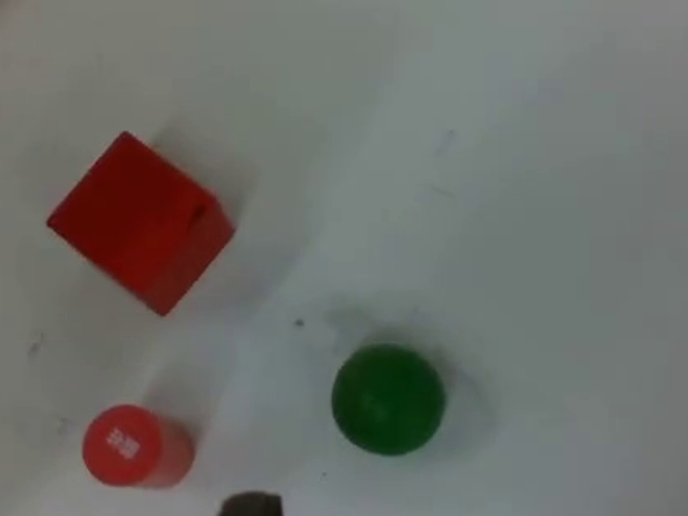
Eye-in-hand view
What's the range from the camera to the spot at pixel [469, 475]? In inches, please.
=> 15.8 in.
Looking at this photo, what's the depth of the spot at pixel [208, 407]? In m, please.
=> 0.412 m.
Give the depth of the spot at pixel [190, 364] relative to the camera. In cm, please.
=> 41.8 cm.
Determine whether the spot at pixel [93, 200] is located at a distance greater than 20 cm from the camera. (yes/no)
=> Yes.
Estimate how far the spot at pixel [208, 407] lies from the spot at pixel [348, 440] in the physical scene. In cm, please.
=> 6.3 cm.
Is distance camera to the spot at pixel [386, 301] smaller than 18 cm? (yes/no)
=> No.
